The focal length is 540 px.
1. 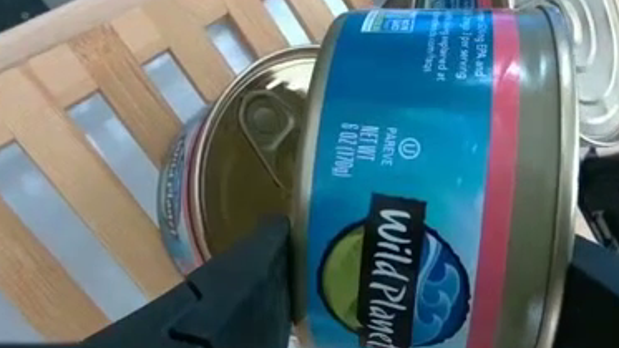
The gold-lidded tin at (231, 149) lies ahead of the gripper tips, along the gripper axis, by 1.3 inches.
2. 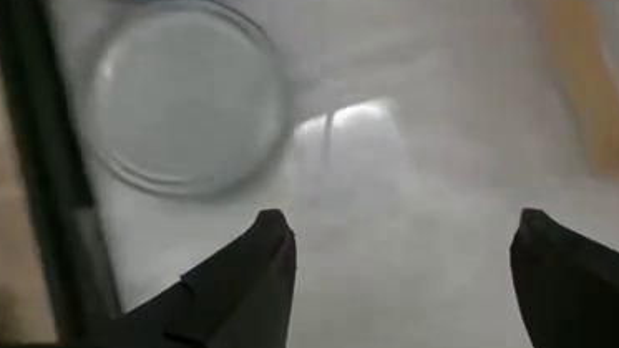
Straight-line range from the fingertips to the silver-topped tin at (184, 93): 7.2 inches.
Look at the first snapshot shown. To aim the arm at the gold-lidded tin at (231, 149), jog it 1.6 inches left and 0.3 inches up.
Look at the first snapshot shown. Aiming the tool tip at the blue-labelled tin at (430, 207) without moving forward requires 0.1 inches right and 0.7 inches up.
